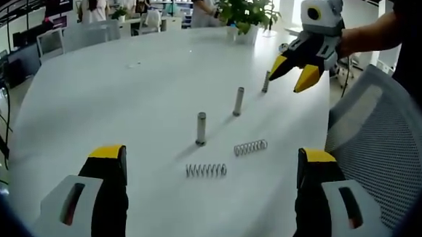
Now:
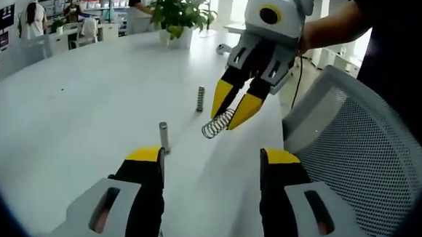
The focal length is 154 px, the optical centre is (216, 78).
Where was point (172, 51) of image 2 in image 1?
[238, 45]
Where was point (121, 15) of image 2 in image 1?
[183, 10]
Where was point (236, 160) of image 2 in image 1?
[289, 130]
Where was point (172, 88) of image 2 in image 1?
[241, 73]
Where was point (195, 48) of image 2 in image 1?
[259, 45]
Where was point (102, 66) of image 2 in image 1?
[174, 50]
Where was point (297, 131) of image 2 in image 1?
[340, 121]
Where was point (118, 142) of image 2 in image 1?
[194, 104]
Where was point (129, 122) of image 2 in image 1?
[204, 92]
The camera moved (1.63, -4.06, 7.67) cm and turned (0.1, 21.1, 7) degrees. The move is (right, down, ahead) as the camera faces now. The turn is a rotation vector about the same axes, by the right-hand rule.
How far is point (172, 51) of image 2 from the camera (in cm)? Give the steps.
In image 1: (238, 45)
Lens distortion: small
Without the rotation = (238, 45) rotated by (-0.1, -21.1, -7) degrees = (176, 46)
Disparity in y = 46 − 51 = -5 px, too small to triangulate
Depth ≈ 77.8 cm
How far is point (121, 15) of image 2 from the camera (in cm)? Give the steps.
In image 1: (183, 10)
Lens distortion: too large to triangulate
Depth ≈ 349.7 cm
